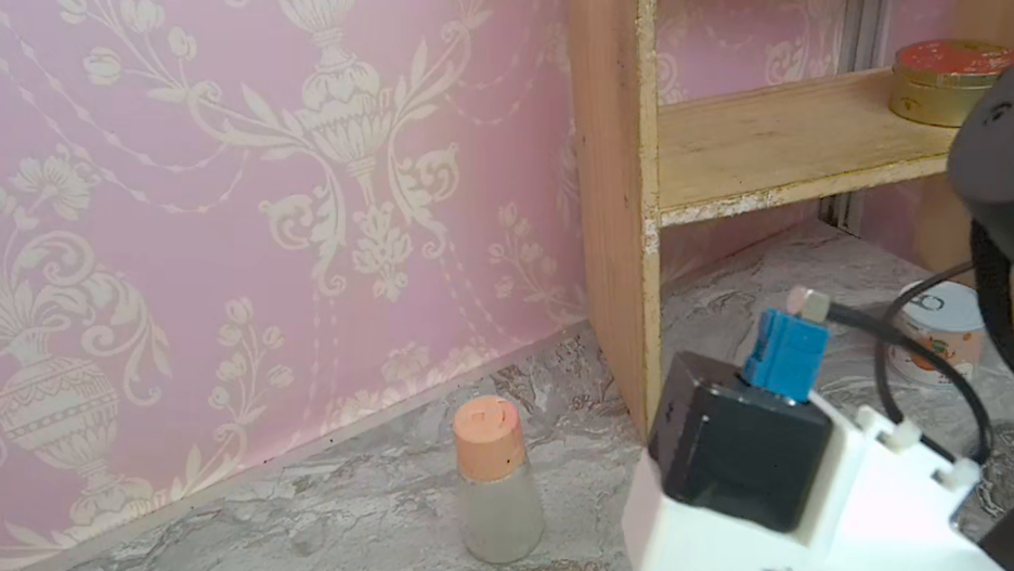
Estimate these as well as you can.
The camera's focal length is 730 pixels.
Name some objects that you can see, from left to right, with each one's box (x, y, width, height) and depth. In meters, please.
1. clear plastic container: [453, 395, 92, 169], 0.534 m
2. wooden shelf: [659, 69, 295, 157], 0.597 m

